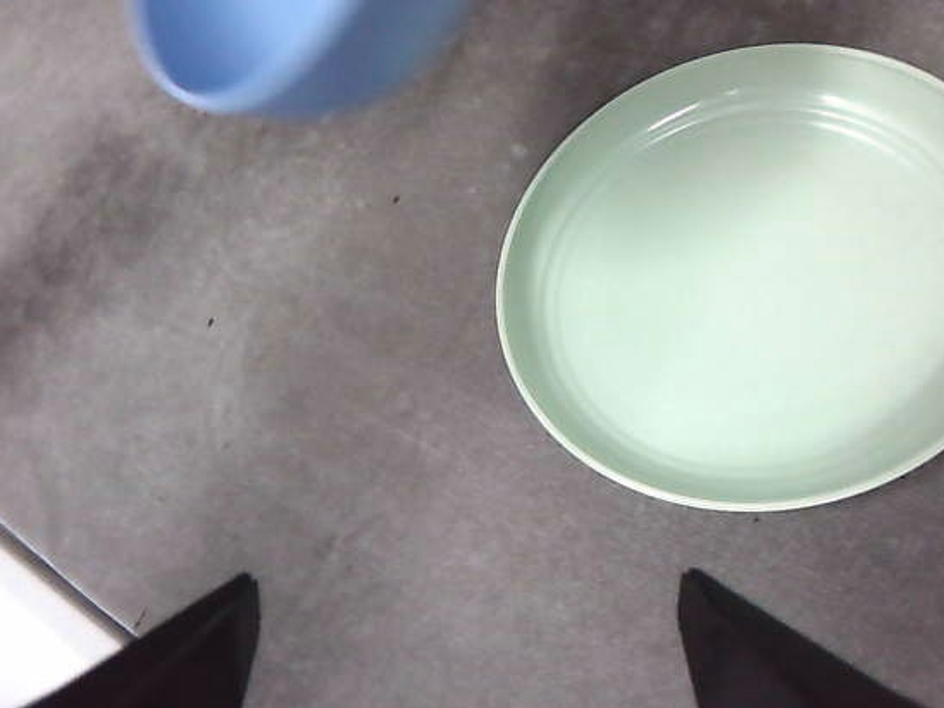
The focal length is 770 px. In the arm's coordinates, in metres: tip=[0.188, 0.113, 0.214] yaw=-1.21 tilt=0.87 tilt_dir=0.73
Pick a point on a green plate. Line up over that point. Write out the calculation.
Green plate: at (751, 283)
Going straight down, the gripper lands at: (674, 695)
Offset right in the picture ≈ 0.051 m
Offset up in the picture ≈ 0.159 m
Picture right, in the arm's axes = (cos(yaw), sin(yaw)) = (cos(-1.21), sin(-1.21)) = (0.353, -0.936)
Picture up, in the arm's axes = (-sin(yaw), cos(yaw)) = (0.936, 0.353)
Move = offset right × picture right + offset up × picture up = 0.051 × (0.353, -0.936) + 0.159 × (0.936, 0.353) = (0.167, 0.008) m
Goal = tip + move = (0.188, 0.113) + (0.167, 0.008) = (0.355, 0.121) m
Distance to move = √(0.167² + 0.008²) = 0.167 m
Already lined up (within 0.02 m)? 0.167 ≥ 0.02, so no
